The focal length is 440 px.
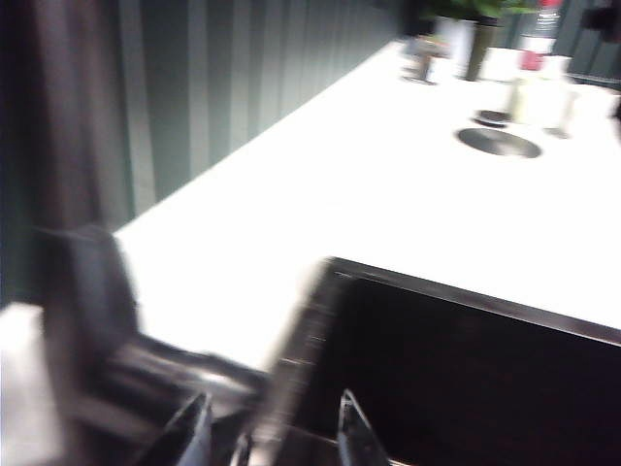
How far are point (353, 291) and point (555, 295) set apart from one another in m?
0.18

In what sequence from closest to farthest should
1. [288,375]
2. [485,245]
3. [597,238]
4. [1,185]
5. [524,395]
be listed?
[1,185] → [288,375] → [524,395] → [485,245] → [597,238]

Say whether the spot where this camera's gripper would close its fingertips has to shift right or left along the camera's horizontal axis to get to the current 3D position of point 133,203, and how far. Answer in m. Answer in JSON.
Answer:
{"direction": "left", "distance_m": 0.129}

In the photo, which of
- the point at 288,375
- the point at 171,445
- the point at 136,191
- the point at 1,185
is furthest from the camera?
the point at 136,191

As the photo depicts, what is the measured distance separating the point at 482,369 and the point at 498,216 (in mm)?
210

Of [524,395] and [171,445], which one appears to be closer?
[171,445]

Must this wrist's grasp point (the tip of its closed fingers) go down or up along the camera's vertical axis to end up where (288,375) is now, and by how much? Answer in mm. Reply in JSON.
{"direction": "down", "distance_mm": 51}

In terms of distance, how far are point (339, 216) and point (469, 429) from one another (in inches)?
9.63

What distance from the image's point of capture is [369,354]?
40.7 centimetres

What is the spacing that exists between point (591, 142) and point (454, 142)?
0.29 m

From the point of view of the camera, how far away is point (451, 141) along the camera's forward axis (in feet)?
2.47

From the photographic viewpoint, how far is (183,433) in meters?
0.08

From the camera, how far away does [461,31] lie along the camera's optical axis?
1184mm

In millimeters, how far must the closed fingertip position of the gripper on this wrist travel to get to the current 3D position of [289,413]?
190

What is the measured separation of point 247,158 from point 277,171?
0.160 ft

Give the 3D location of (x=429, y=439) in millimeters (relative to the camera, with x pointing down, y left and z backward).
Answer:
(201, -108, -434)

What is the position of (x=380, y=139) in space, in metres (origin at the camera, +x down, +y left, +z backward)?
(-0.156, -0.102, -0.722)

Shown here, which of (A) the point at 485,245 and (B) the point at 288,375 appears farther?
(A) the point at 485,245

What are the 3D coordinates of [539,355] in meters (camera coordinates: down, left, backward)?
(0.101, -0.182, -0.366)

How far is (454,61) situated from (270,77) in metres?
0.87

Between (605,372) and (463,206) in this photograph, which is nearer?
(605,372)

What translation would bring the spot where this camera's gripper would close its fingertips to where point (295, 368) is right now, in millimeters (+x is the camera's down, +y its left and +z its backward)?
(49, 6, -190)

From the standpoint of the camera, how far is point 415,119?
844mm

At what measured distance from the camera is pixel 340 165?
1.985ft

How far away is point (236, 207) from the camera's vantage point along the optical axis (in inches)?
18.37

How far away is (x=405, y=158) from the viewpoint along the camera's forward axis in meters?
0.66

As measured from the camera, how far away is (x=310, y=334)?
1.031 ft
